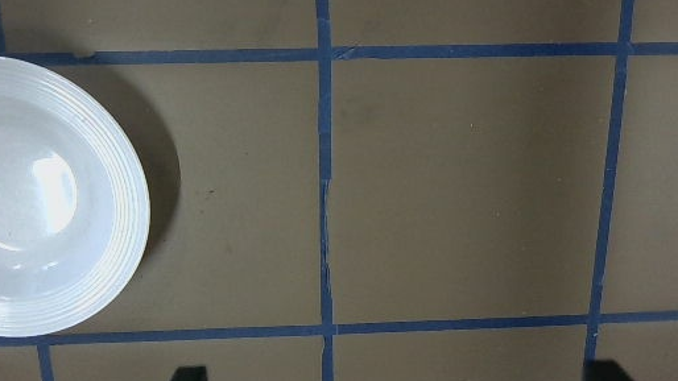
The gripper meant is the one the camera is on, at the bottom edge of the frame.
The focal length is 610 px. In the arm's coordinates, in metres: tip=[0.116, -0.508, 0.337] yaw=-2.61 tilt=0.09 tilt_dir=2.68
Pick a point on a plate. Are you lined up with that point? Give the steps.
Plate: at (36, 198)
Going straight down, the gripper lands at: (339, 147)
Gap right in the image ≈ -0.241 m
Gap up in the image ≈ -0.033 m
Image right, in the arm's axes = (cos(yaw), sin(yaw)) = (cos(-2.61), sin(-2.61)) = (-0.862, -0.507)
Image up, in the arm's axes = (-sin(yaw), cos(yaw)) = (0.507, -0.862)
Move = gap right × image right + gap up × image up = -0.241 × (-0.862, -0.507) + (-0.033) × (0.507, -0.862) = (0.191, 0.151) m
Target = tip + move = (0.116, -0.508) + (0.191, 0.151) = (0.307, -0.357) m
Length of the move = √(0.191² + 0.151²) = 0.243 m
Lined up (within 0.02 m)? 0.243 ≥ 0.02, so no
